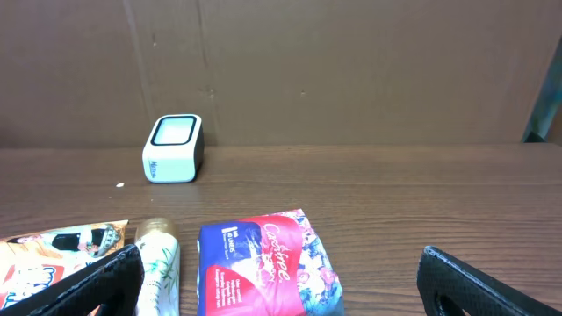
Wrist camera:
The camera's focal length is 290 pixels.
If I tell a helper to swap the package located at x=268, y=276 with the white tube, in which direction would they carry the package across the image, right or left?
Left
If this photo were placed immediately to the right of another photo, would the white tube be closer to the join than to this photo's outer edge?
Yes
